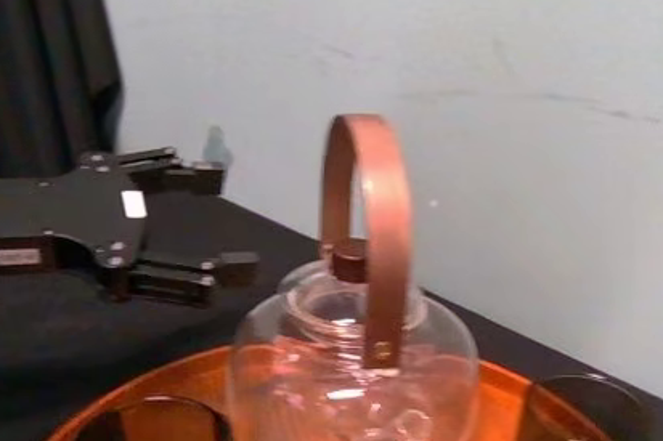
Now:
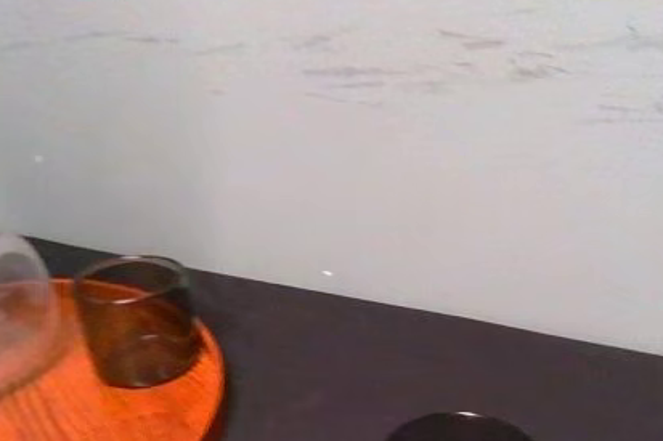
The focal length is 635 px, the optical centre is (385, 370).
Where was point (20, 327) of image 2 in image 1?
[453, 429]
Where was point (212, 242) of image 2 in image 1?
[609, 337]
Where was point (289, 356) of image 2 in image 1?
out of view
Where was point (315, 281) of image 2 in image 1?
out of view
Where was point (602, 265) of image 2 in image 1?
out of view
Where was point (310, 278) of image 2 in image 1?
out of view
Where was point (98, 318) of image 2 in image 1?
out of view
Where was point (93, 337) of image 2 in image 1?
out of view
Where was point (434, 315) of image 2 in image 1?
out of view
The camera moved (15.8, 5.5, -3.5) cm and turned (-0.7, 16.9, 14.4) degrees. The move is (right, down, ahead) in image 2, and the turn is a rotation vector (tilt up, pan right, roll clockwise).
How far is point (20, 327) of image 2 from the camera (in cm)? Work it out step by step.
Same point in image 1: (453, 429)
Lens distortion: small
With the camera's turn undone = (453, 429) rotated by (0.7, -16.9, -14.4) degrees = (278, 426)
Disparity in x = 278 - 20 = 258 px
Pixels from centre = 278 - 385 = -107 px
Depth = (focal length * move right - pixels from centre * move ahead) / disparity = (635 * 15.8 - (-107) * (-3.5)) / 258 = (10033 - 374.5) / 258 = 9658.5 / 258 = 37.4 cm
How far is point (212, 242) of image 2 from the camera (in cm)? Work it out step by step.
Same point in image 1: (609, 337)
Lens distortion: small
With the camera's turn undone = (609, 337) rotated by (0.7, -16.9, -14.4) degrees = (400, 302)
Disparity in x = 400 - 212 = 188 px
Pixels from centre = 400 - 385 = 15 px
Depth = (focal length * move right - pixels from centre * move ahead) / disparity = (635 * 15.8 - 15 * (-3.5)) / 188 = (10033 - (-52.5)) / 188 = 10085.5 / 188 = 53.6 cm
